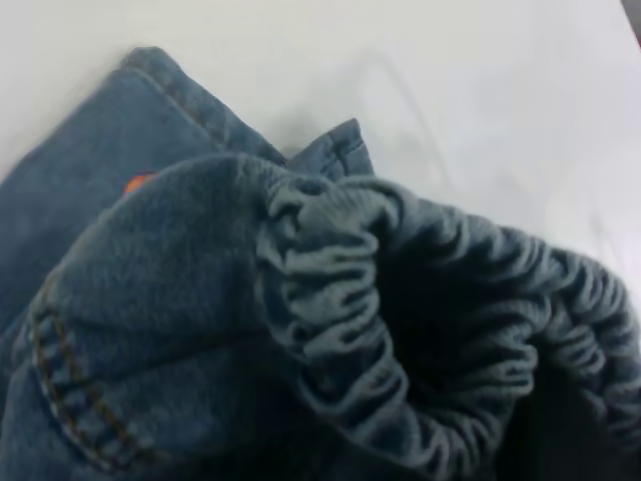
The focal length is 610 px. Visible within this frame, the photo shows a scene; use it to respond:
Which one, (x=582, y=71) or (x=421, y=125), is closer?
(x=421, y=125)

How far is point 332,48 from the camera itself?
0.323 m

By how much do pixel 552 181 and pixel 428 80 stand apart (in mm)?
124

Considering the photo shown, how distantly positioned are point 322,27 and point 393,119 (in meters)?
0.062

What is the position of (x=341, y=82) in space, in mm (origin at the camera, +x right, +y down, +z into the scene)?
(7, -87, 323)

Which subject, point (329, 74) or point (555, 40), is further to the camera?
point (555, 40)

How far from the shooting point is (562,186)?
43.0cm

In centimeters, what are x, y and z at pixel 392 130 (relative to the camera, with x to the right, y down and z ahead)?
(3.6, -6.5, 34.0)

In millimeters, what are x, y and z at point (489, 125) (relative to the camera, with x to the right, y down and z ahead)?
(103, -77, 392)

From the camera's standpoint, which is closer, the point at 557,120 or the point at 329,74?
the point at 329,74

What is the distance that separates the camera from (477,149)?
0.380m

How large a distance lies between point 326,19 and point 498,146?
0.141m

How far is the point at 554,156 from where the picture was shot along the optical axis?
0.432 meters

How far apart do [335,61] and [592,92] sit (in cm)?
26.3

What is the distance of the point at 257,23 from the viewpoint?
30.3 centimetres

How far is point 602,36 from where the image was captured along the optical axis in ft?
1.703

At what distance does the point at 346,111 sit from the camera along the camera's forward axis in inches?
12.75

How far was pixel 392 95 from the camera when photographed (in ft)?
1.126

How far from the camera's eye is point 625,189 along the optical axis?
48.8 centimetres

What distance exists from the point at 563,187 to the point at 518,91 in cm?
7.4

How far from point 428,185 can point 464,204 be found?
3.0 cm
